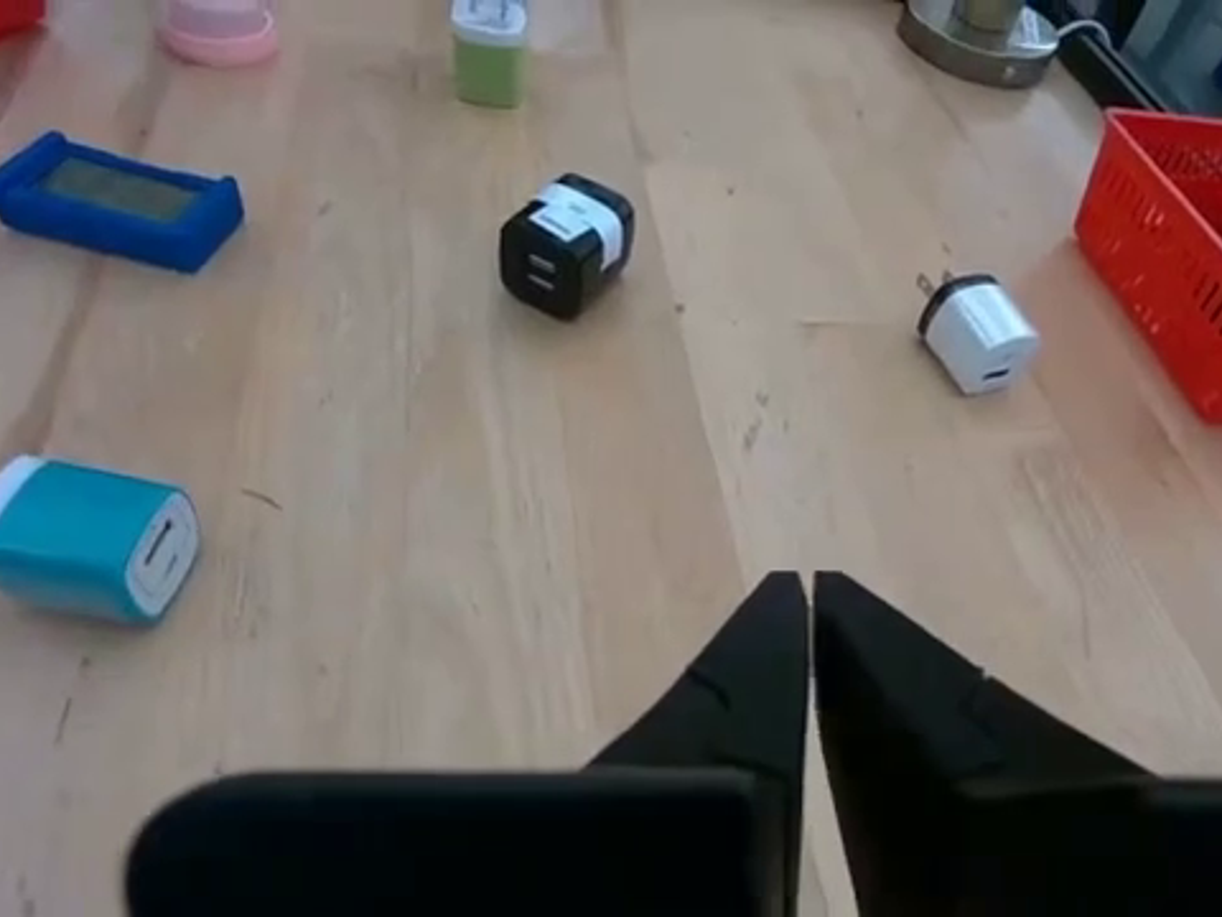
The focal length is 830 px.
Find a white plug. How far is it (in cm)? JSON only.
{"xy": [978, 332], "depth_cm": 29.7}
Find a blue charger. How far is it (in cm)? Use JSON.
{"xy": [72, 536], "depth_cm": 18.0}
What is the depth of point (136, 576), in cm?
18.5
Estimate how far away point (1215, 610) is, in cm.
27.4
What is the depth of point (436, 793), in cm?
3.4
